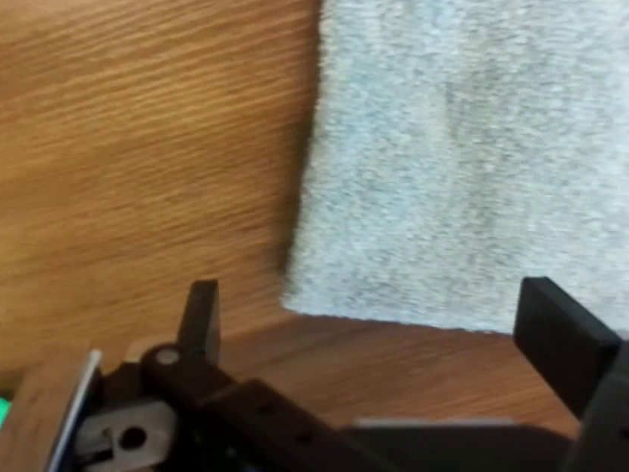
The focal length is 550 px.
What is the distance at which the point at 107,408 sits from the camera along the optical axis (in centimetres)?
10.1

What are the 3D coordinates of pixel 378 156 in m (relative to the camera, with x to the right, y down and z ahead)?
(0.023, -0.029, 0.208)

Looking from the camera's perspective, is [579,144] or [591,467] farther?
[579,144]

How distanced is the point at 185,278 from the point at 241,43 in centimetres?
9.8

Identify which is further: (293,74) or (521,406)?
(521,406)

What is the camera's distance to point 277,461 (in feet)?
0.258

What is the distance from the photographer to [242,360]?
24.9cm

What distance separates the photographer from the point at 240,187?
22.0 centimetres

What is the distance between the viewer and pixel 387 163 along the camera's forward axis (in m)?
0.209

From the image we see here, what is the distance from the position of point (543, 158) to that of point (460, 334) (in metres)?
0.087

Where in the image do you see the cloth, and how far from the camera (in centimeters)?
(490, 155), 21.2 centimeters

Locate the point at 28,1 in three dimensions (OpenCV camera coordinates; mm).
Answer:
(-100, -82, 189)

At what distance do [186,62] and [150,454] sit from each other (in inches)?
5.72

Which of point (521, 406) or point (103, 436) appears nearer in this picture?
point (103, 436)

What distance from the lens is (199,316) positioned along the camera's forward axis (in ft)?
0.432

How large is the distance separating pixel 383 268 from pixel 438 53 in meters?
0.083

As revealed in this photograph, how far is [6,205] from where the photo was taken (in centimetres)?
21.3

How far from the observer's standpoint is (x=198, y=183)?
0.218m
